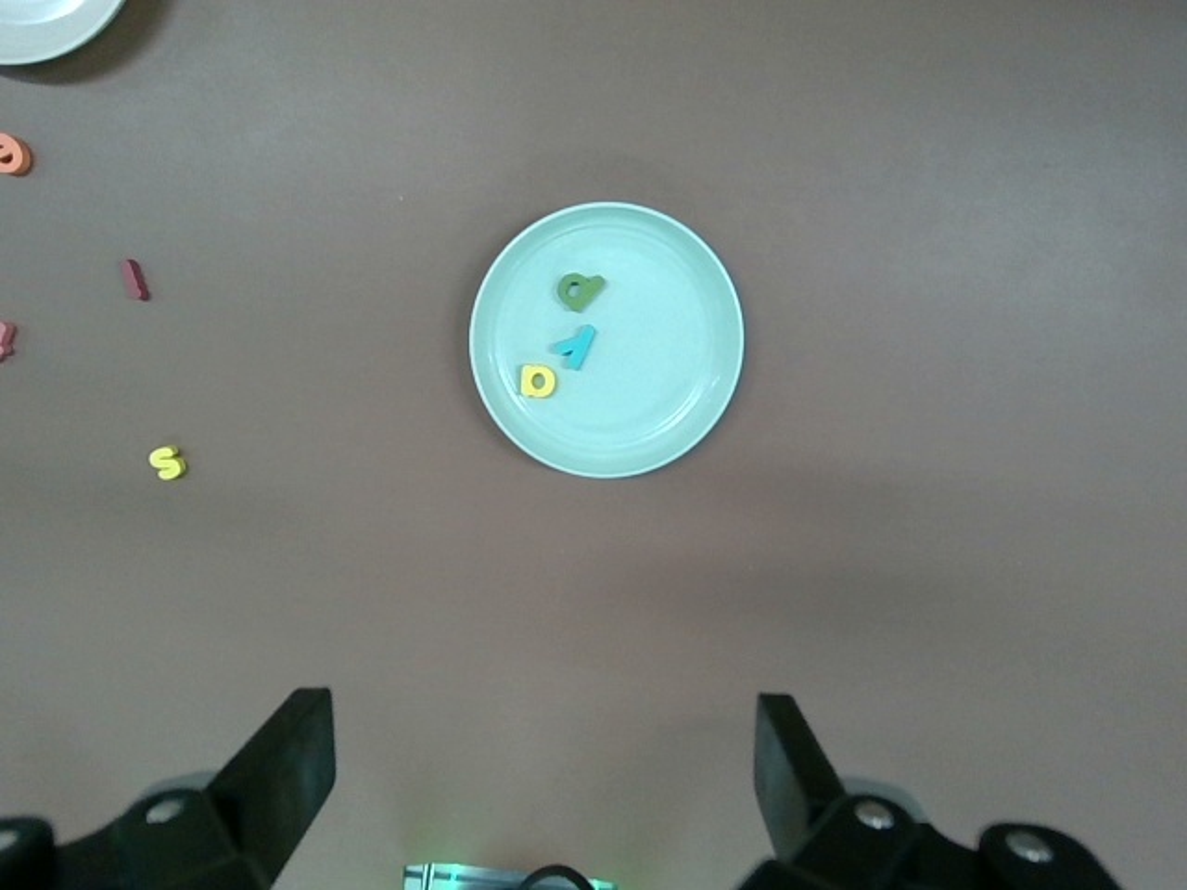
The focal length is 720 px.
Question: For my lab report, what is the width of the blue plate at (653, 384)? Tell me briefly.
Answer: It's about 198 mm across.

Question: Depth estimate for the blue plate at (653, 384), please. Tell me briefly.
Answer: 549 mm or so.

